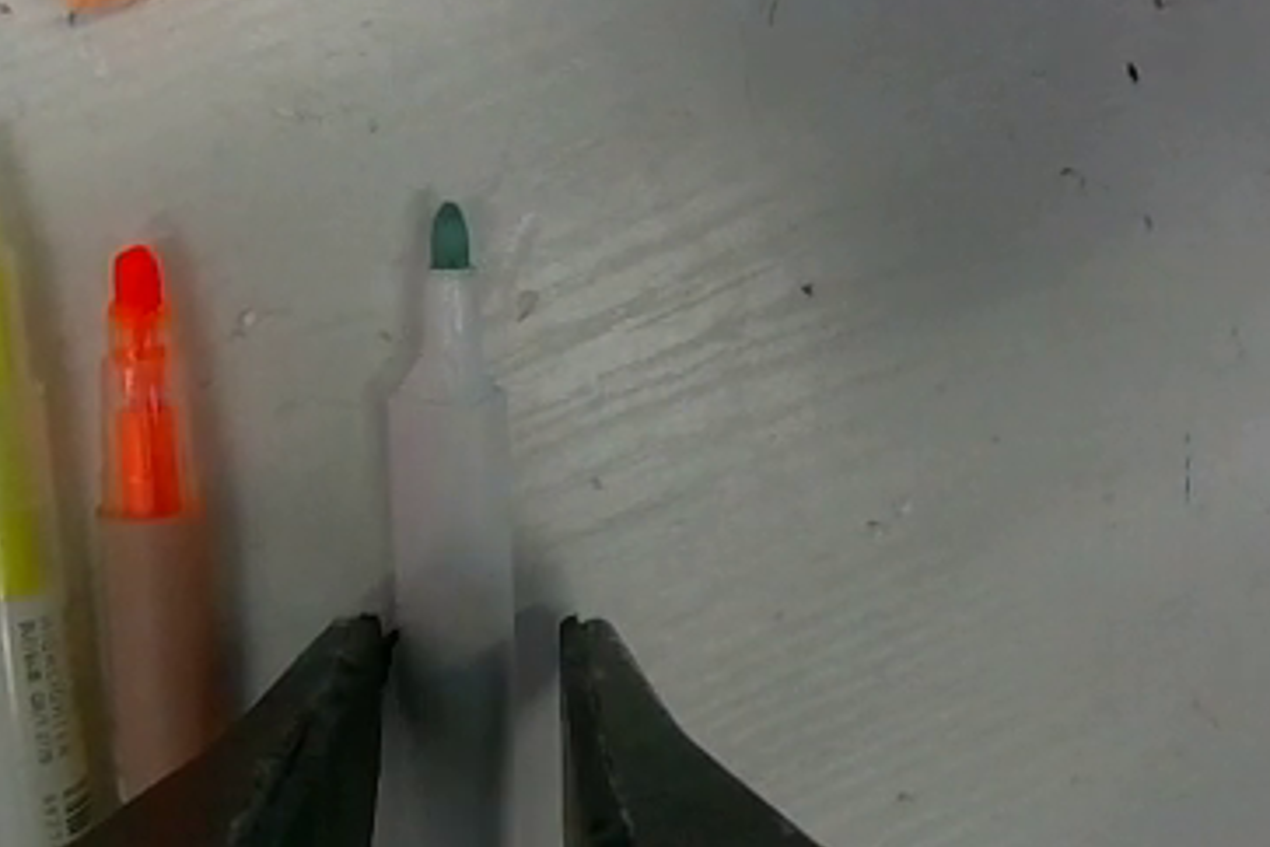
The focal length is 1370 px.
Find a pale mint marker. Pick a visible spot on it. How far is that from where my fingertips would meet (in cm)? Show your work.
Where the fingertips would meet: pixel (488, 649), depth ≈ 14.8 cm
Pale mint marker: pixel (446, 414), depth ≈ 14.3 cm
Forward = object depth − fingertip depth = 14.3 − 14.8 = -0.5 cm
Right of the fingertips ≈ -0.4 cm
Down from the fingertips ≈ -2.5 cm
Distance = √(forward² + right² + down²) = √((-0.5)² + (-0.4)² + (-2.5)²) = 2.6 cm
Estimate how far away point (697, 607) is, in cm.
15.9
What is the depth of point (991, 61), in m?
0.152
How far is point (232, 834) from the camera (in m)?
0.090
